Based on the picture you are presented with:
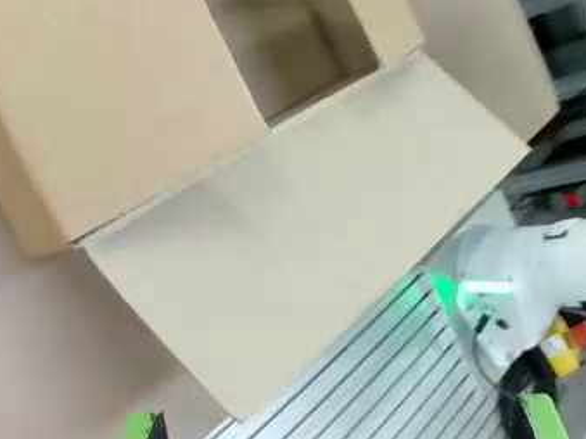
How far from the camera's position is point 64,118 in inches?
12.23

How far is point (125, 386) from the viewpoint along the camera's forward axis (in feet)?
1.411

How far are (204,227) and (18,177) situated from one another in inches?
4.36

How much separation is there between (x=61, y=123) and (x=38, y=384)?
18.8 cm

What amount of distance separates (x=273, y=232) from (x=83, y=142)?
0.406ft

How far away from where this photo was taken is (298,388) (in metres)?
0.692

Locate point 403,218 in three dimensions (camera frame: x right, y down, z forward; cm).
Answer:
(7.3, -0.1, 41.0)

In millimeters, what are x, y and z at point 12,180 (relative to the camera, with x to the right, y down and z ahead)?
(-162, -23, 338)

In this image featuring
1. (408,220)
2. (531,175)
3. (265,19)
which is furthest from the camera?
(531,175)

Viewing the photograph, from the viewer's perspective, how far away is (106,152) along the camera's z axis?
1.041 ft

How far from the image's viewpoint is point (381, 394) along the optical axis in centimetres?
76.7

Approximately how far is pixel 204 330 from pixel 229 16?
30.7 centimetres

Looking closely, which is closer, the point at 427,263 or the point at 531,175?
the point at 427,263

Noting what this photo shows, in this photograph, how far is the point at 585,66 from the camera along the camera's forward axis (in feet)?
6.601

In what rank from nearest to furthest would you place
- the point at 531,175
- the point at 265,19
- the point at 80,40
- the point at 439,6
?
the point at 80,40
the point at 265,19
the point at 439,6
the point at 531,175

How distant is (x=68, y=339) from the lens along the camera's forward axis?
0.410 m

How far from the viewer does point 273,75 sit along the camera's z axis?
544mm

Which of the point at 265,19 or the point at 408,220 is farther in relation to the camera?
the point at 265,19

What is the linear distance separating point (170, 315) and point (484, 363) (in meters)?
0.685

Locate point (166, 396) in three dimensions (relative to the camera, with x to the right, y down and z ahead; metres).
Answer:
(-0.094, 0.132, 0.449)

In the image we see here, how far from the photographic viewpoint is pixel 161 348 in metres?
0.452

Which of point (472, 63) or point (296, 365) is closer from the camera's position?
point (296, 365)

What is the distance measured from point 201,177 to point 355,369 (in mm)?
472
